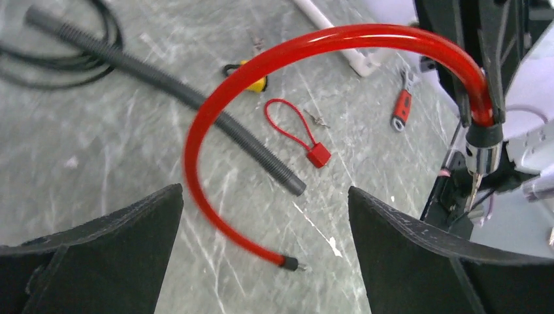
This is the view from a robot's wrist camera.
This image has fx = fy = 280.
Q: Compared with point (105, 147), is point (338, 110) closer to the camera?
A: no
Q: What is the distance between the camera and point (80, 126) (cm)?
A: 32.3
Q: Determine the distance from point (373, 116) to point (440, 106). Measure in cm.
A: 29.7
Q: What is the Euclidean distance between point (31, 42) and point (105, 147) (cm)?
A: 15.3
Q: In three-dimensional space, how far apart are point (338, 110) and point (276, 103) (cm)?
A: 13.9
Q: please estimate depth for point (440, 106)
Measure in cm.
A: 76.3
